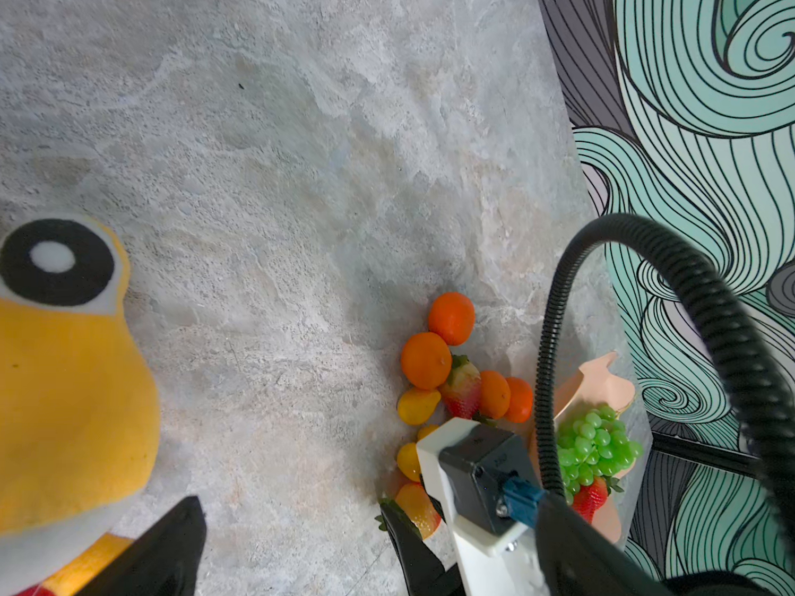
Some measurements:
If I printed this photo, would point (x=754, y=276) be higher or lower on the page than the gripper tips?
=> higher
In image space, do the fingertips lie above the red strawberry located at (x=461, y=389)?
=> no
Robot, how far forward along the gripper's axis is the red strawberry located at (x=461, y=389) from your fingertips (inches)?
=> 7.1 in
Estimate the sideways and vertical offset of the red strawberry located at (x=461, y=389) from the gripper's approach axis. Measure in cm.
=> 8.0 cm right / 10.5 cm down
